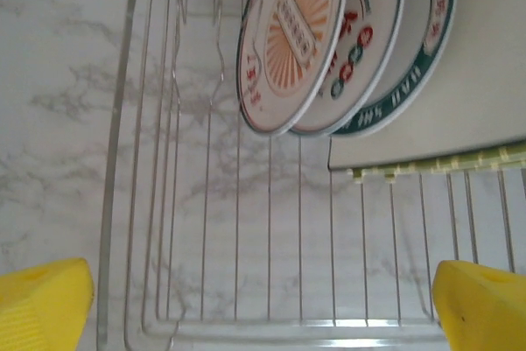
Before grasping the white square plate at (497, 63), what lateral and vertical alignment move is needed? Needs 14.3 cm to the right and 2.9 cm up to point at the white square plate at (497, 63).
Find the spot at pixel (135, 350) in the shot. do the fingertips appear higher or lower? The fingertips are higher in the shot.
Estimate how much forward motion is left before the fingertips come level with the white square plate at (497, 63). It's 14.2 cm.
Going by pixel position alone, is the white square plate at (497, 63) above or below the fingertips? The white square plate at (497, 63) appears above the fingertips in the photo.
